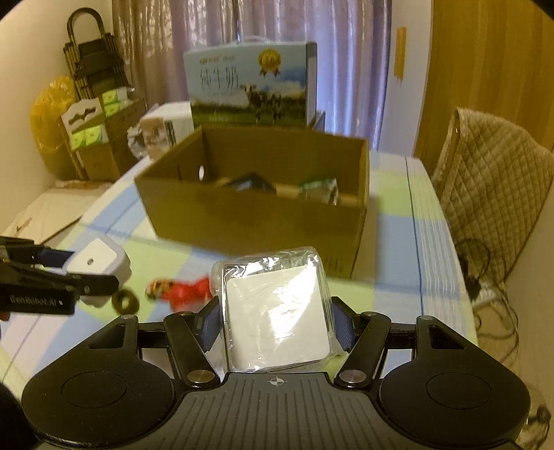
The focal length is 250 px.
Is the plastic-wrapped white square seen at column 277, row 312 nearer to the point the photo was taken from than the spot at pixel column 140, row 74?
Yep
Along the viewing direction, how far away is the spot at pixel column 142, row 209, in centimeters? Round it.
50 cm
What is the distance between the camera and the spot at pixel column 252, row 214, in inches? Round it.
13 in
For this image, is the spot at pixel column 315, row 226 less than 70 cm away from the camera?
Yep
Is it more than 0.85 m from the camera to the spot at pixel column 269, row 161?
Nope
